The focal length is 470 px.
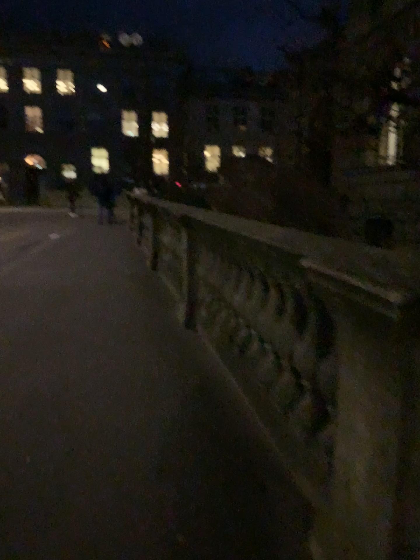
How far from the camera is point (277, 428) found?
93.6 inches

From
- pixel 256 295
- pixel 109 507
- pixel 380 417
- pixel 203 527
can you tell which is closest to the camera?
pixel 380 417

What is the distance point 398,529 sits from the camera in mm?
1250

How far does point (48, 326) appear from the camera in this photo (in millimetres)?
4543

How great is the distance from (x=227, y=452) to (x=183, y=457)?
22cm

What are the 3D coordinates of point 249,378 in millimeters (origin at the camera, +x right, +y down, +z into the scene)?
(251, 651, 2922)

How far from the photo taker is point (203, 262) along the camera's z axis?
4.14m

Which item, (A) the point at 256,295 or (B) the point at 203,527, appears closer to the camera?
(B) the point at 203,527

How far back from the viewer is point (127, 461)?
2.28m

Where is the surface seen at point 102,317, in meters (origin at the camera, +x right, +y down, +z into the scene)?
(-1.09, 0.44, 4.81)

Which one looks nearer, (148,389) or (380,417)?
(380,417)

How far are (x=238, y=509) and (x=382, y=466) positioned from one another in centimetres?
85

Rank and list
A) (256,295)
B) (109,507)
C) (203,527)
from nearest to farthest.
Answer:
(203,527) → (109,507) → (256,295)

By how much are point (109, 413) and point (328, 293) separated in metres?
1.66

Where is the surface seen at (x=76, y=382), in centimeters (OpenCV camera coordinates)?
(-91, 75, 321)

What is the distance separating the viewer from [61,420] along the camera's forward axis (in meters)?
2.70

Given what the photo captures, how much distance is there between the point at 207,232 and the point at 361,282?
2.63 m

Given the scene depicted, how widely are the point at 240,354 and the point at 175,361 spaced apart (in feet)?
2.17

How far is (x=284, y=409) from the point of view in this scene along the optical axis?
238 centimetres

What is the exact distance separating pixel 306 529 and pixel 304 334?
83 cm

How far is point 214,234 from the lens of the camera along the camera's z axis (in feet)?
11.8

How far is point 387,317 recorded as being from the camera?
115 cm
